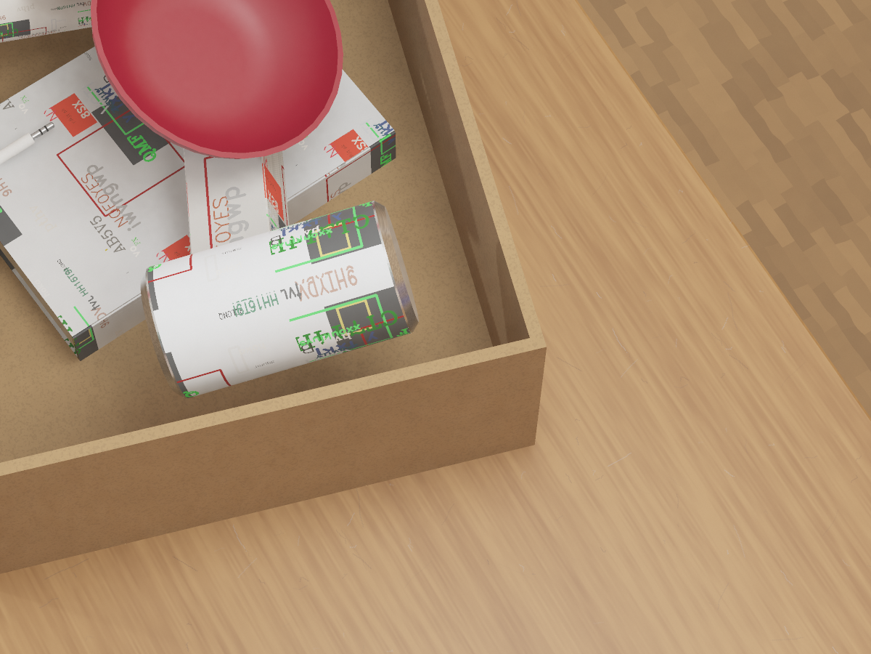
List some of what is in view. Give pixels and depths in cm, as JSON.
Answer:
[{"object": "plug", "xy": [22, 143], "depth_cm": 127.6}, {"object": "bowl", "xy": [222, 69], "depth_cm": 123.6}]

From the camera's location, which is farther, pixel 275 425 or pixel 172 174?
pixel 172 174

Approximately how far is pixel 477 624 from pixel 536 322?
166 millimetres

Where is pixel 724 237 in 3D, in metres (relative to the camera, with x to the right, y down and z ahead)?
(0.158, -0.049, 1.300)

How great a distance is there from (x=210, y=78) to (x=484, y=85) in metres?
0.182

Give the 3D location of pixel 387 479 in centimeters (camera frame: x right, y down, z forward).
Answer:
(-2.5, 7.9, 123.5)

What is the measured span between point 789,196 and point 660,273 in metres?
0.800

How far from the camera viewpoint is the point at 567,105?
1.336m

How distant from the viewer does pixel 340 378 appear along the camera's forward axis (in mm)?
1258

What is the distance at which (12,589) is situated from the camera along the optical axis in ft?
3.962

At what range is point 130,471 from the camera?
1140 millimetres

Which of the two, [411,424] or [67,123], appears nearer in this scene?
[411,424]

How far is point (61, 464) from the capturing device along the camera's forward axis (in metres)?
1.112

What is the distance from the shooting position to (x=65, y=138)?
128.6 centimetres

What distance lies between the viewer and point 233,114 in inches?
48.44

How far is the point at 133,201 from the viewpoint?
1.270 meters

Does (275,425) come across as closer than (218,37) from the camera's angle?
Yes

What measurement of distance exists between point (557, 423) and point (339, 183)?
0.589 feet
